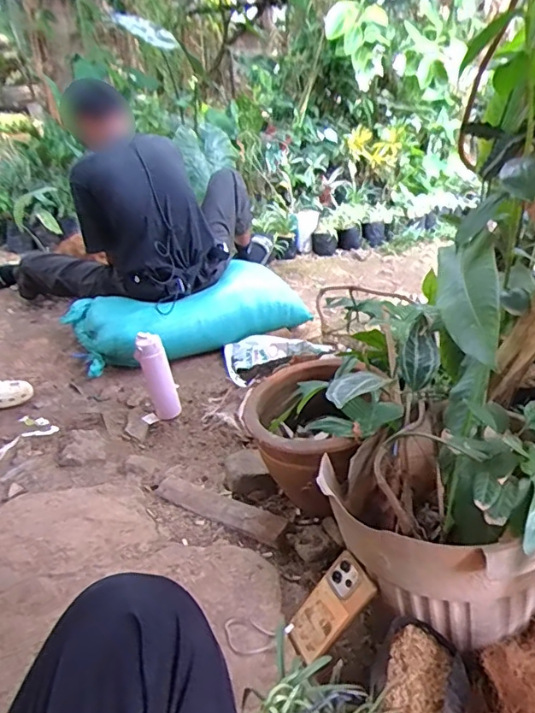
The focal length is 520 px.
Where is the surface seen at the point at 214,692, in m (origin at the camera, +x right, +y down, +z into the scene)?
(-0.042, 0.267, 0.416)

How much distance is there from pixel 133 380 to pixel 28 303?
2.383 feet

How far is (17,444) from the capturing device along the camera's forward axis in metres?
1.394

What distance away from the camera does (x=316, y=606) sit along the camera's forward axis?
2.591 ft

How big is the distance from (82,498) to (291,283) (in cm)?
143.5

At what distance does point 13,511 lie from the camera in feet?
3.593

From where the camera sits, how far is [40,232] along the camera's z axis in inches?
97.38

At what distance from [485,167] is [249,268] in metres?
1.255

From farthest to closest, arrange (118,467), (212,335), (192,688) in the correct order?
(212,335)
(118,467)
(192,688)

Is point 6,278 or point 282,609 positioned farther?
point 6,278

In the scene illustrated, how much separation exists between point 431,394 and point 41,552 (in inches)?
30.87

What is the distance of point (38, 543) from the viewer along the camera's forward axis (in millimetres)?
993

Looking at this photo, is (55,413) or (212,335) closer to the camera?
(55,413)

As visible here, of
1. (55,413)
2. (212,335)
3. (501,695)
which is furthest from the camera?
(212,335)

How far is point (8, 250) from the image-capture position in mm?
2569

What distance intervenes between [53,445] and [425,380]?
99.5 cm

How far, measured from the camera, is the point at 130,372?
5.448 ft

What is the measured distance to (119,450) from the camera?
137.1 cm

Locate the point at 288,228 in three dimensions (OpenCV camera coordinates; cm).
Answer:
(9.9, -60.3, 246.4)

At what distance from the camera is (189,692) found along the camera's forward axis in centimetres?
39.5

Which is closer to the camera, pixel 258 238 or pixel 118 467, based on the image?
pixel 118 467

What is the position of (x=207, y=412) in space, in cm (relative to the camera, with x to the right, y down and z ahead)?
(-16.8, 15.6, 145.7)

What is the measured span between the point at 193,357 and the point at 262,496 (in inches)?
28.25
